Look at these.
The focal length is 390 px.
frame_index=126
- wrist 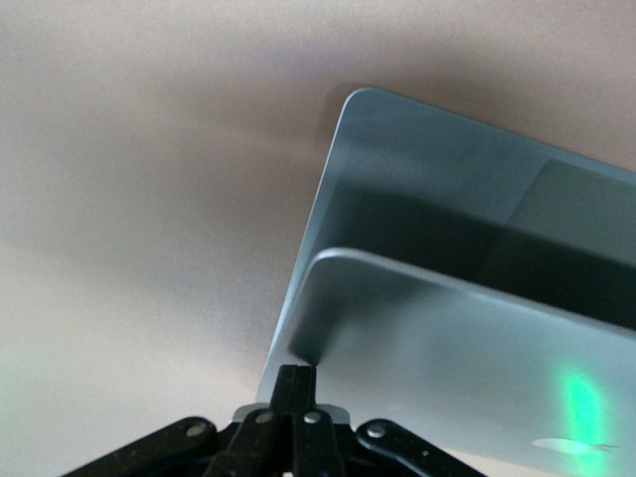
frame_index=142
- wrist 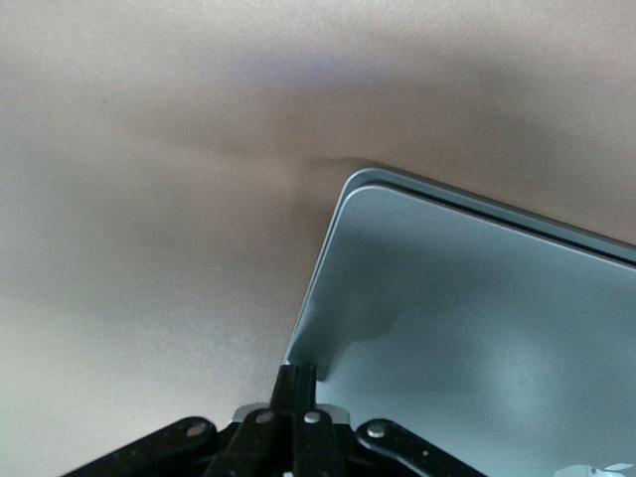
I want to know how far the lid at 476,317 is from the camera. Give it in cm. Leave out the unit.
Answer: 14.7
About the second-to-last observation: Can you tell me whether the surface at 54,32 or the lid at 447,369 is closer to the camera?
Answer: surface at 54,32
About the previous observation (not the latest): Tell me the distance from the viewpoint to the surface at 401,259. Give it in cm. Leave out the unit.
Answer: 18.7
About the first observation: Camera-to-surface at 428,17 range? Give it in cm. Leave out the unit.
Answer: 13.3
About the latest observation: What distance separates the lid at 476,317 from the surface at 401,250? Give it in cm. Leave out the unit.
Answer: 4.2
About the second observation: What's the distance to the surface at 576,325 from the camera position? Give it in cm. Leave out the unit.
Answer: 14.5
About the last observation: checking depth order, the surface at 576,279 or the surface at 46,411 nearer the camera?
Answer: surface at 576,279
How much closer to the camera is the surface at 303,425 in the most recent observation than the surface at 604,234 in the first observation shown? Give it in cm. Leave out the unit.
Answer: 5.7
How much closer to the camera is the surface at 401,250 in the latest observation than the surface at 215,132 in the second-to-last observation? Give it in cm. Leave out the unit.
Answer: 2.8
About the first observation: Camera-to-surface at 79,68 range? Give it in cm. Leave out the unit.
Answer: 15.2
